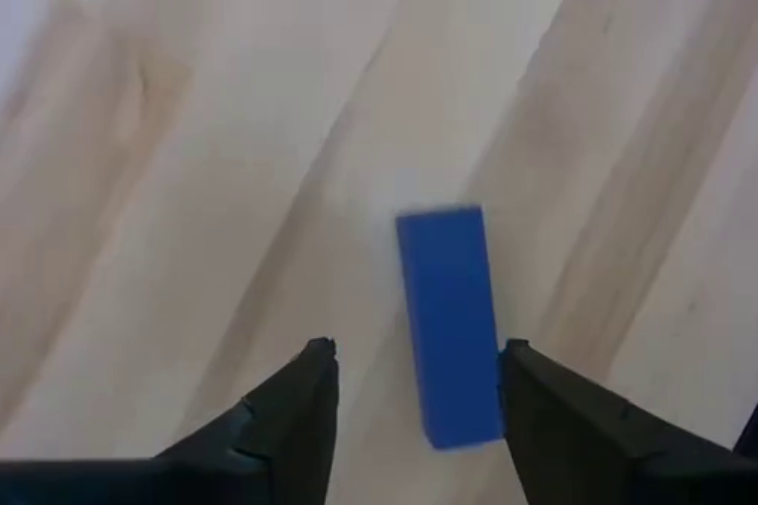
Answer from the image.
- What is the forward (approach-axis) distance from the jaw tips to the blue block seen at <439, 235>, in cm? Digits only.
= 4.7
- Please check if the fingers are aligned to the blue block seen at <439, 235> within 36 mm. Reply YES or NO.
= YES
